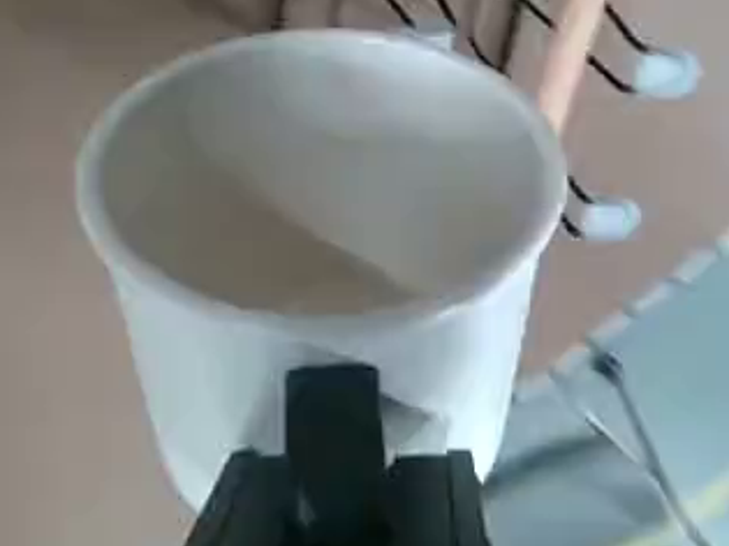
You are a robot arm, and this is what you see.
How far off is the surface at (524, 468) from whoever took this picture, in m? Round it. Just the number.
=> 1.5
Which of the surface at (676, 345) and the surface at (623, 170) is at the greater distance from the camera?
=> surface at (676, 345)
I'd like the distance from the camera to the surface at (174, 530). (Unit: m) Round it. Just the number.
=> 0.7
